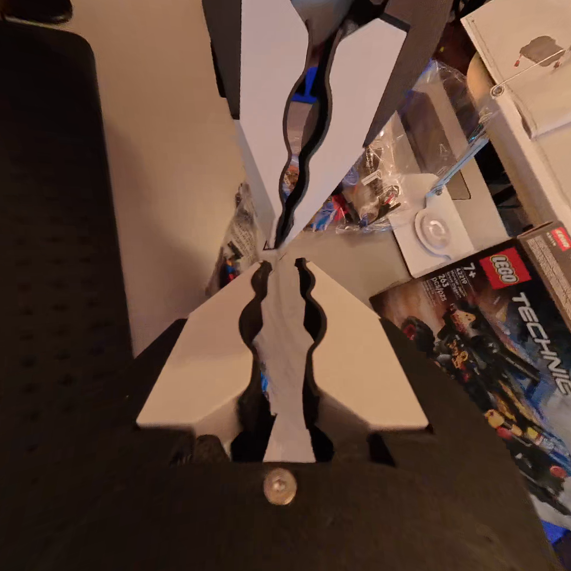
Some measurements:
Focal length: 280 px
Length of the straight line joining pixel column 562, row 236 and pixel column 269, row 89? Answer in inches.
11.2 in
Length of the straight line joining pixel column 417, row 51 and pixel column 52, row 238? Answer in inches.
12.1 in
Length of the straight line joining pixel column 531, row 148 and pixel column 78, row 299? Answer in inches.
18.7 in
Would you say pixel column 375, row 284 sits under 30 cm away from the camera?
no
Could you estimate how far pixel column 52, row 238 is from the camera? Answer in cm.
25.8 cm
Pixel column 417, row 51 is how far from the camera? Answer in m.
0.113 m
